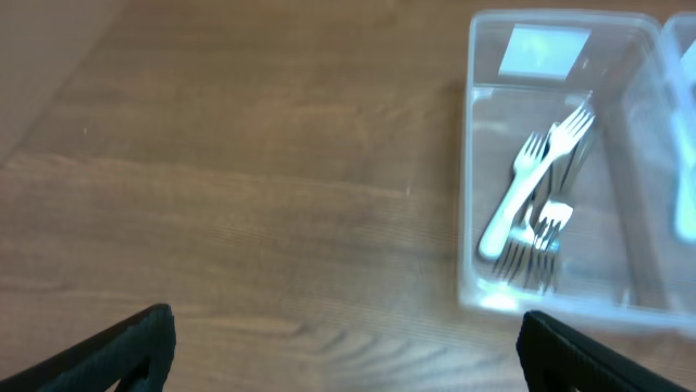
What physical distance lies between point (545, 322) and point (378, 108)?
1.335ft

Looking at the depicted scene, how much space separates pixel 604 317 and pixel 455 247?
14.2 cm

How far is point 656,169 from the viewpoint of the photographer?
0.38 metres

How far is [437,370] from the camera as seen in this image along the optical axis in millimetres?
307

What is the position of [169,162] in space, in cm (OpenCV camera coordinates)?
(-23.0, -4.4, 44.9)

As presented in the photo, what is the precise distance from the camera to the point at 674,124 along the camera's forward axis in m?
0.31

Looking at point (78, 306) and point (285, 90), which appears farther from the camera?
point (285, 90)

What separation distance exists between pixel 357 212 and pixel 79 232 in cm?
32.5

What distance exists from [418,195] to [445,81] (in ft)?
0.61

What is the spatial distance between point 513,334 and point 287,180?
28.4 cm

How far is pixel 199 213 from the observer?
16.01 inches

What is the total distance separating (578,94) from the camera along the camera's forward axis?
444 millimetres

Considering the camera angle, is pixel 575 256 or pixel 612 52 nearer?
pixel 575 256

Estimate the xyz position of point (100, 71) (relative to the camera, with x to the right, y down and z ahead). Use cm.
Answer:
(-39.4, -20.0, 55.5)

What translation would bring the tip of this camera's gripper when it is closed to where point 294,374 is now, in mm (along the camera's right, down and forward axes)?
(-48, 125, 220)

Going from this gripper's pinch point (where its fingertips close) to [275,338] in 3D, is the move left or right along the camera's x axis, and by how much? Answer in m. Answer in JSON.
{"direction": "left", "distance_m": 0.068}

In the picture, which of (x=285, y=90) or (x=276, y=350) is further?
(x=285, y=90)

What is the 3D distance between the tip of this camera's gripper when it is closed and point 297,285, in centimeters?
27.0

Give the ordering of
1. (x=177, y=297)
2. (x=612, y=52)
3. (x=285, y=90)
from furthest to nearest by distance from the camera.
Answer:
1. (x=285, y=90)
2. (x=612, y=52)
3. (x=177, y=297)

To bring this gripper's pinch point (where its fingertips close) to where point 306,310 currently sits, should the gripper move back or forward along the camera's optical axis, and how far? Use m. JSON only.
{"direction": "forward", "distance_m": 0.247}

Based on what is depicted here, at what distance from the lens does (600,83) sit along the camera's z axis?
1.404 feet

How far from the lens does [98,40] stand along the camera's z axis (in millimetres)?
597

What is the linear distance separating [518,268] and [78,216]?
1.636 feet

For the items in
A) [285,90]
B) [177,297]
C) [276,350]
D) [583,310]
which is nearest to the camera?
[583,310]

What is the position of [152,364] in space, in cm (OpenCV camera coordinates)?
(-4.7, 4.0, 8.5)

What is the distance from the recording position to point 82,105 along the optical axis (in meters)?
0.52

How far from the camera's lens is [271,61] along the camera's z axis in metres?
0.53
